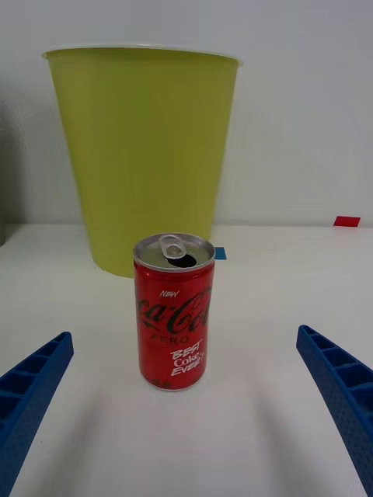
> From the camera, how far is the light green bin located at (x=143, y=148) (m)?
0.28 metres.
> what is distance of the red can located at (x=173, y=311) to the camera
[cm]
18 centimetres.
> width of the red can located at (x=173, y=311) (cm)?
5 centimetres.
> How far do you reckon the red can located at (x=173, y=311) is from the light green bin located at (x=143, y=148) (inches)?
7 inches.
